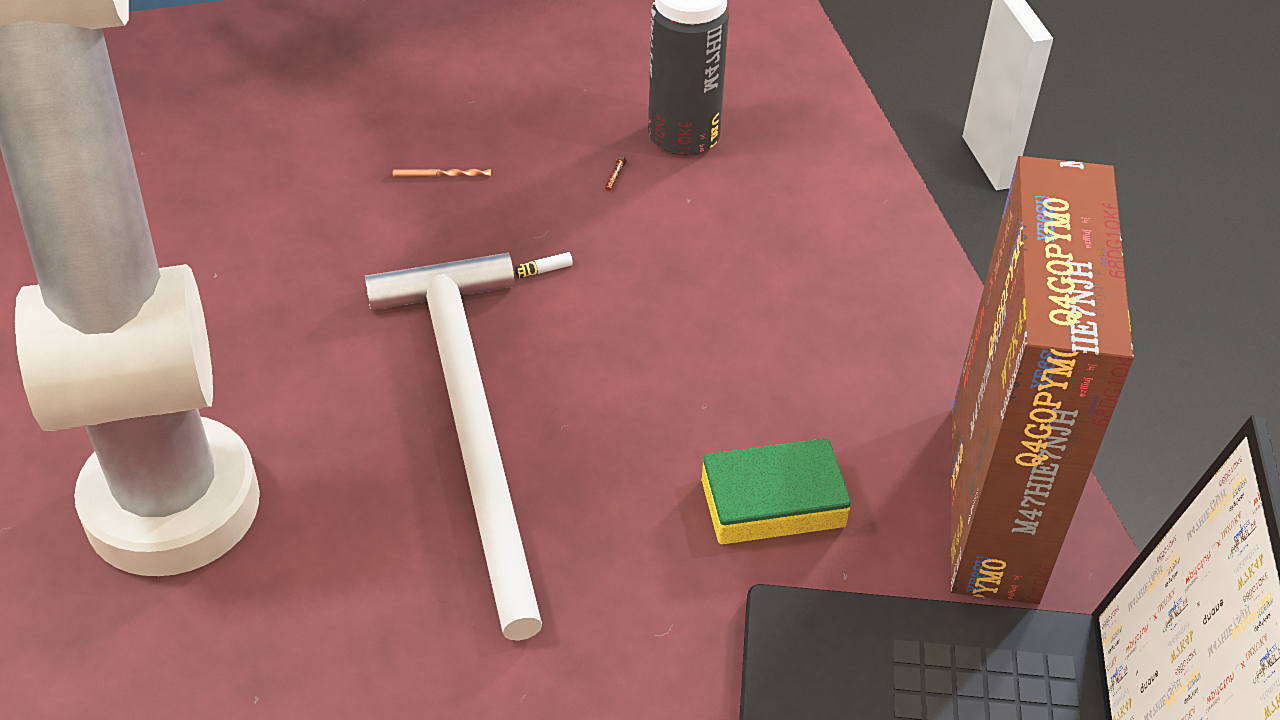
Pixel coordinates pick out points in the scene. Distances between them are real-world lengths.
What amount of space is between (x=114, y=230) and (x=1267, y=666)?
64.5cm

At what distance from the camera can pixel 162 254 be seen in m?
1.181

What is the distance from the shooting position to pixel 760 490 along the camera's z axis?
999 millimetres

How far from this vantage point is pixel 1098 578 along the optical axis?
990mm

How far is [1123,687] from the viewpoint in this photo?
891 mm

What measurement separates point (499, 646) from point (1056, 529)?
35.1 centimetres

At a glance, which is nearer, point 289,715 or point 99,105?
point 99,105

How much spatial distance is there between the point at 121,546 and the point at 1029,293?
578 millimetres

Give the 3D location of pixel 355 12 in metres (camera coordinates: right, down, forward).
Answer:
(-0.265, -0.324, 1.406)

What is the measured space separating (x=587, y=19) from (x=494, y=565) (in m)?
0.632

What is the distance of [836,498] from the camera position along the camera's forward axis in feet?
3.265

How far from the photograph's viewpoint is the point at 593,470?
104.3 centimetres

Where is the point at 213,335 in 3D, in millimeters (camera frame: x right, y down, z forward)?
(-318, -18, 1123)

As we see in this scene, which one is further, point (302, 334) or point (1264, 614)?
point (302, 334)

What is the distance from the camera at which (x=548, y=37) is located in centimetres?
138.5

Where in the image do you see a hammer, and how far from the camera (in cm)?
[472, 417], 104.0 cm

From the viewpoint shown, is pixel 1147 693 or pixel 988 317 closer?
pixel 1147 693

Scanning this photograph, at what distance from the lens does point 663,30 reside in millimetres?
1185
